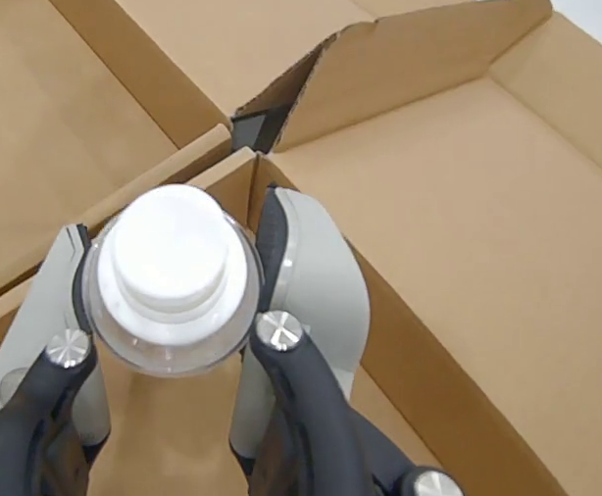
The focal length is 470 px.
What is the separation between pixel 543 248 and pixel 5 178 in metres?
0.293

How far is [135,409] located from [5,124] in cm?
19.8

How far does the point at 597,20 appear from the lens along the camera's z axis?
1.297 meters

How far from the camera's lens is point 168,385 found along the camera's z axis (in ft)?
0.746

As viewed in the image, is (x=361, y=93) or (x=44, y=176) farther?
(x=44, y=176)

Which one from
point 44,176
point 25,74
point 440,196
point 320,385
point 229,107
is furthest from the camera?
point 25,74

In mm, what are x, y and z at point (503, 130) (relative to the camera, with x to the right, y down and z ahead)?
(116, -69, 298)

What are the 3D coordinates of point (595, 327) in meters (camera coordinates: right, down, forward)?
(0.123, 0.034, 0.225)

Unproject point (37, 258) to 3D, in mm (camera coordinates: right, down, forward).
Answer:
(-108, 5, 176)

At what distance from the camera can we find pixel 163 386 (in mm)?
227

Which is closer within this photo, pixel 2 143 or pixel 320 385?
pixel 320 385

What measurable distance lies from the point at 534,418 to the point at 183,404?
0.145 m

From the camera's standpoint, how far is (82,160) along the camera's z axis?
0.865 ft

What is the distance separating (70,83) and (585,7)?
1.444m

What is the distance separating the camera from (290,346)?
0.089 metres

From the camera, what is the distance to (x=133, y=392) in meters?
0.223

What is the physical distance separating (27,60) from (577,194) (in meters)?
0.352

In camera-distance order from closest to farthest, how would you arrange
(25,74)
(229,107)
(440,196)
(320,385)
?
(320,385)
(229,107)
(440,196)
(25,74)

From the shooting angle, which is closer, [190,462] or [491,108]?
[190,462]

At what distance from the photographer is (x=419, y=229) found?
0.214 metres

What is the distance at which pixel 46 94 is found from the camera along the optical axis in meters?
0.277

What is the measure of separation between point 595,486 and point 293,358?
151 millimetres

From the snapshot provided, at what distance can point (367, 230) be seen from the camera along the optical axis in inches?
7.94
